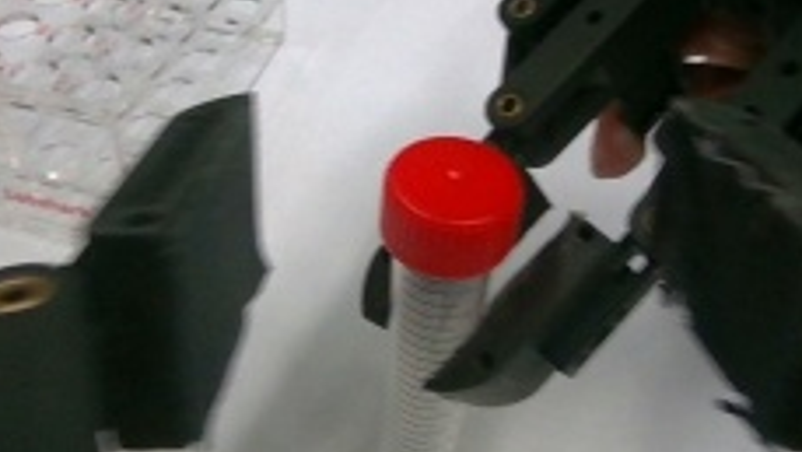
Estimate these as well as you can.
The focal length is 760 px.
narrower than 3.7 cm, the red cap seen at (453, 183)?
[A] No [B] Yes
B
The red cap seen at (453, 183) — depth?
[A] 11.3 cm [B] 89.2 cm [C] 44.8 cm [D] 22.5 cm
A
